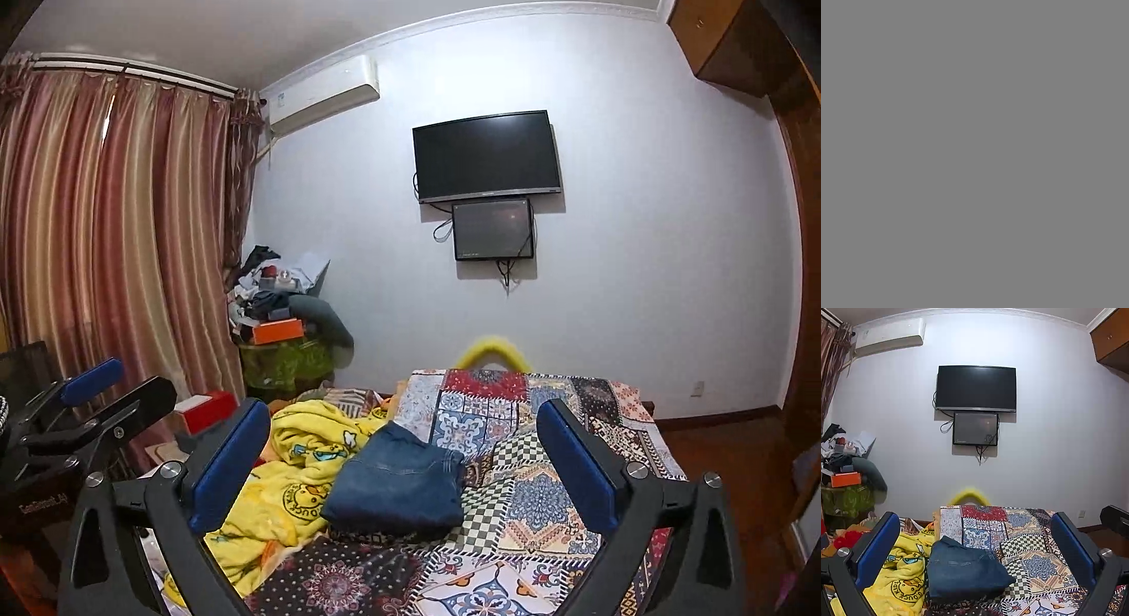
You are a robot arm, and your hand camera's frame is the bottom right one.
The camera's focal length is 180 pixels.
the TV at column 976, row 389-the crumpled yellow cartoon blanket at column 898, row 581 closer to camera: The crumpled yellow cartoon blanket
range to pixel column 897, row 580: 0.45 metres
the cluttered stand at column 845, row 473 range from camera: 1.21 metres
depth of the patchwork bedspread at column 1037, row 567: 0.52 metres
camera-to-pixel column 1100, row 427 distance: 1.67 metres
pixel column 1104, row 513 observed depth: 0.12 metres
